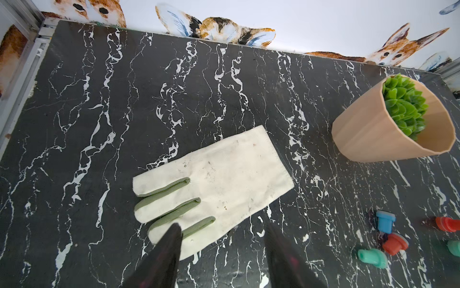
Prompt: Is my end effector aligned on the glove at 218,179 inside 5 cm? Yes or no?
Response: no

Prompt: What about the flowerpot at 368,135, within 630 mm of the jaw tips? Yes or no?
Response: yes

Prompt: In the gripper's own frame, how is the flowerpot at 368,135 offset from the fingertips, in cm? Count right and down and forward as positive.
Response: 24.8, 2.9, 18.9

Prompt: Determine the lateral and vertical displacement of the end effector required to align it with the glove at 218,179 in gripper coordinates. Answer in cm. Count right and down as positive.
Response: -1.1, 9.1

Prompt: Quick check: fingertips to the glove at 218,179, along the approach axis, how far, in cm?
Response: 15.5

